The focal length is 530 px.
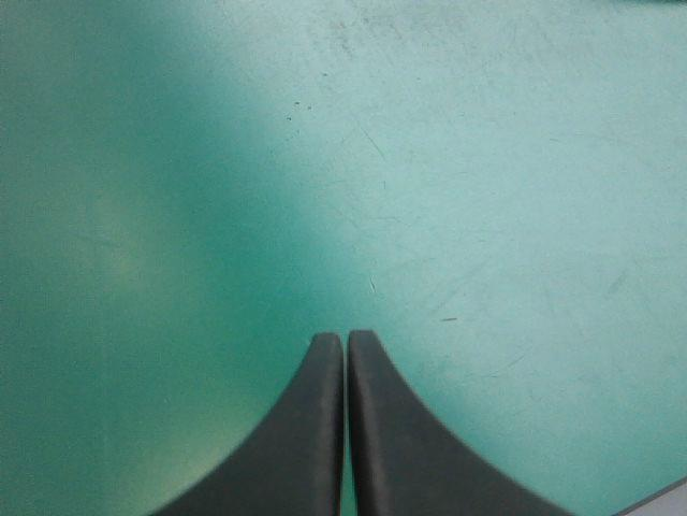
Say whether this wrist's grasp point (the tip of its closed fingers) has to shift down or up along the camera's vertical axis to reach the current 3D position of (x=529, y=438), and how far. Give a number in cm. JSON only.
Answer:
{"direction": "down", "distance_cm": 8.4}

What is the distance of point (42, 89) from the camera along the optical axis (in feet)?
1.427

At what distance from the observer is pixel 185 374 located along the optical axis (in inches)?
13.54

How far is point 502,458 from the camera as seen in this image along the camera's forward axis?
0.980 ft

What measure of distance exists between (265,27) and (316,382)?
14.87 inches

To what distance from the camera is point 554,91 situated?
0.359 metres

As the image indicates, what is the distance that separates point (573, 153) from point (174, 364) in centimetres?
29.2

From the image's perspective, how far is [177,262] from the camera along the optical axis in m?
0.369

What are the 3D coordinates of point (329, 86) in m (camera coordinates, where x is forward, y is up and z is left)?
(0.392, 0.107, 0.007)

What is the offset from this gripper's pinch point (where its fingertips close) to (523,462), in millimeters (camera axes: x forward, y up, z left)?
(176, -96, -100)

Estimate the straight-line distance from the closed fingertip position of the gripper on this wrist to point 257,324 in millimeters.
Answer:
234

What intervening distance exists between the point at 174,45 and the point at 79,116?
0.304 ft

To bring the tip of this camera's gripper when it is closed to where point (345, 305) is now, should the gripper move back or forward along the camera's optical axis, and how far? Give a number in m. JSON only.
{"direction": "forward", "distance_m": 0.220}

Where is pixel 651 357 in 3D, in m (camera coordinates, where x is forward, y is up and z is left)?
(0.301, -0.071, -0.175)

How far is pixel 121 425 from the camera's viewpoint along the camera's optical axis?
34.1cm

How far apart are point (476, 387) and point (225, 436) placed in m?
0.154

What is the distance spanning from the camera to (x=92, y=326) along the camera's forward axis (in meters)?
0.365

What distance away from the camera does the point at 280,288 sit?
1.150 ft

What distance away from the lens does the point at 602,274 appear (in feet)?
1.045

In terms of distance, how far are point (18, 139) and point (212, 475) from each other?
44.0 centimetres

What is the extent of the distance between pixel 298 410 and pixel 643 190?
1.039 feet

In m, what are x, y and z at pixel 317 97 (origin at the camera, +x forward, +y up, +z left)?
(0.390, 0.099, 0.016)
